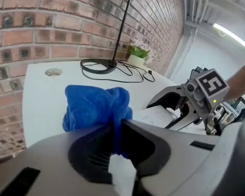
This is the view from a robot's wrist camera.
* **camera-to-power strip at [158, 117] distance:** 17 centimetres.
* **the cloth at [94, 107] depth value:** 10 centimetres.
* **depth of the spot at [68, 48]:** 25 centimetres.
* **3D dist the cloth at [94, 107] to the spot at [46, 109]:** 11 centimetres.
* **closer: the spot at [46, 109] or the spot at [45, 47]:** The spot at [46, 109].
